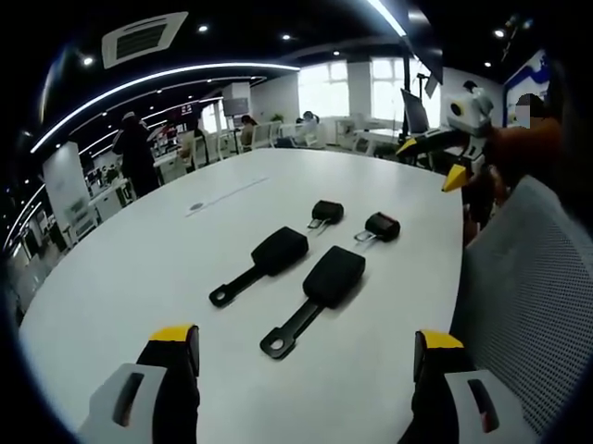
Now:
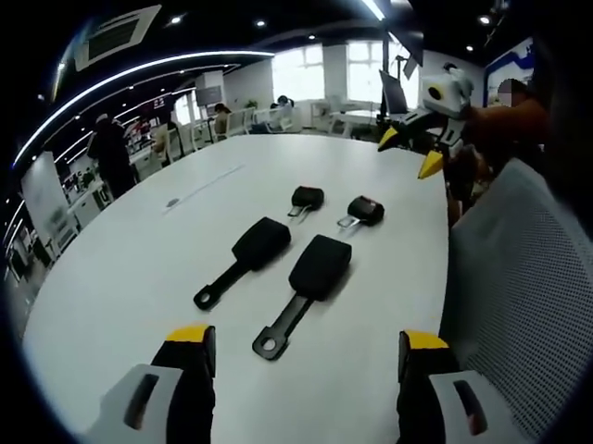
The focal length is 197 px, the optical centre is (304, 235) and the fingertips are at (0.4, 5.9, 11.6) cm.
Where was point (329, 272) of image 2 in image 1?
[342, 282]
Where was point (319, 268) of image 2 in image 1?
[333, 277]
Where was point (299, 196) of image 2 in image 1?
[319, 210]
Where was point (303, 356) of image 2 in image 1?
[311, 356]
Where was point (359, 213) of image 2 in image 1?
[375, 228]
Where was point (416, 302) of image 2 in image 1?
[426, 314]
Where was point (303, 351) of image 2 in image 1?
[311, 351]
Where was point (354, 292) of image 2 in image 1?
[366, 302]
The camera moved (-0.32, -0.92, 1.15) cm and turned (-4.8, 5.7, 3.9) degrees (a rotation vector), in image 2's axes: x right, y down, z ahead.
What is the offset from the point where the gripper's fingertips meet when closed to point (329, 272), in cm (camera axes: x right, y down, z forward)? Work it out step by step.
Match in image 1: (342, 282)
Lens distortion: small
With the camera's turn undone = (342, 282) rotated by (4.8, -5.7, -3.9) degrees = (324, 262)
Disparity in y = 262 − 272 = -10 px
Pixels from centre = 262 − 235 = 27 px
Depth = (focal length × move down − pixels from centre × move ahead) ÷ disparity = (197 × (-0.92) − 27 × 1.15) ÷ (-10) = (-181.24 − 31.05) ÷ (-10) = -212.29 ÷ (-10) = 21.2 cm
Right of the camera = (x − centre x) × depth ÷ focal length = (329 − 304) × 21.2 ÷ 197 = 2.7 cm
Down from the camera = (y − centre y) × depth ÷ focal length = (272 − 235) × 21.2 ÷ 197 = 4.0 cm
From the fingertips = (right, down, depth) − fingertips = (2.7, 4.0, 21.2) − (0.4, 5.9, 11.6) = (2.3, -1.9, 9.6) cm
Between the fingers? no
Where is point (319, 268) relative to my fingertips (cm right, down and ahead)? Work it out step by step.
Match in image 1: (333, 277)
Lens distortion: too large to triangulate
Depth by eye ≈ 20.8 cm
Right of the camera = (x − centre x) × depth ÷ focal length = (319 − 304) × 20.8 ÷ 197 = 1.6 cm
Down from the camera = (y − centre y) × depth ÷ focal length = (268 − 235) × 20.8 ÷ 197 = 3.5 cm
From the fingertips = (right, down, depth) − fingertips = (1.6, 3.5, 20.8) − (0.4, 5.9, 11.6) = (1.2, -2.4, 9.2) cm
Between the fingers? no
